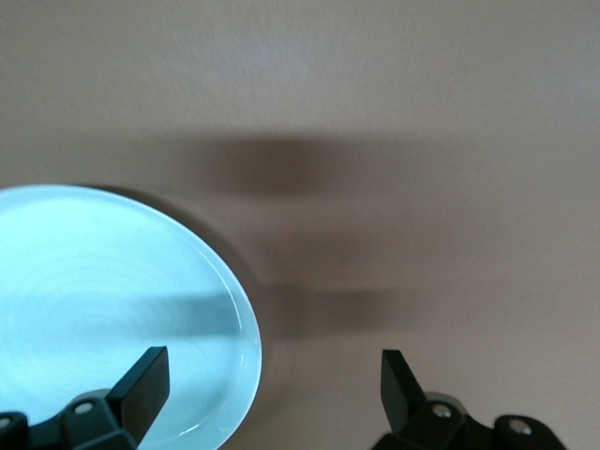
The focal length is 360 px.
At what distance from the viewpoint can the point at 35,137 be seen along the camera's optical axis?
181mm

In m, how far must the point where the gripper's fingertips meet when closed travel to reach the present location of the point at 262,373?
0.08

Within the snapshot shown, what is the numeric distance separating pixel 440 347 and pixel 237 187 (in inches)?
6.49

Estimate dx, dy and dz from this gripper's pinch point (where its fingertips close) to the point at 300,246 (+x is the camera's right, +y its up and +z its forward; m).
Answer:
(0.010, 0.049, 0.044)

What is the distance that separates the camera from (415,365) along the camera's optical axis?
0.783 feet

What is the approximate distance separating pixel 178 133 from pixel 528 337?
25.2 centimetres

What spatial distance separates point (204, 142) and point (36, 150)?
85mm

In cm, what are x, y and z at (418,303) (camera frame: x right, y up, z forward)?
(7.2, -4.8, 22.5)

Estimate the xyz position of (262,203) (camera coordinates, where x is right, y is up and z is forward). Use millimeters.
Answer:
(-22, 12, 200)

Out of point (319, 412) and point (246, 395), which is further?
point (319, 412)

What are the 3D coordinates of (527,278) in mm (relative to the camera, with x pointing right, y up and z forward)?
(142, -33, 227)

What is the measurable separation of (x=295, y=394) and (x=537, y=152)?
0.683 feet

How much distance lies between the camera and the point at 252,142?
0.19 meters

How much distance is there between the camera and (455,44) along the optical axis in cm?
18.3

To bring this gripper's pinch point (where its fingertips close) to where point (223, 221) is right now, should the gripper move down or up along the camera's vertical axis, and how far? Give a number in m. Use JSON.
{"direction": "up", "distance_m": 0.062}

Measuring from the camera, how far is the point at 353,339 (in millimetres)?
229

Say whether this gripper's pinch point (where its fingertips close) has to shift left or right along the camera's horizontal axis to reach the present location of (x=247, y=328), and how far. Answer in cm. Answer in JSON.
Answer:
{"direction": "left", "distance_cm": 2.1}

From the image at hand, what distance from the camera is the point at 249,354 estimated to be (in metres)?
0.22

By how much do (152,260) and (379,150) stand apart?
13.9cm

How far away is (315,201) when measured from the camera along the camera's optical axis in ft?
0.66

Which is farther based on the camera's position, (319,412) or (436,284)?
(319,412)

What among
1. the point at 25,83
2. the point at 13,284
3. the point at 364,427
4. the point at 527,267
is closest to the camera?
the point at 25,83

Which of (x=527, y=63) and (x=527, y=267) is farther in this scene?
(x=527, y=267)

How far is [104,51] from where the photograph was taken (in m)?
0.17

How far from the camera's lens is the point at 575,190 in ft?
0.69

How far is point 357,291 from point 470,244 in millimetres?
73

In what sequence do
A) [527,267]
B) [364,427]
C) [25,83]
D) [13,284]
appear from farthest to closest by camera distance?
[364,427]
[527,267]
[13,284]
[25,83]
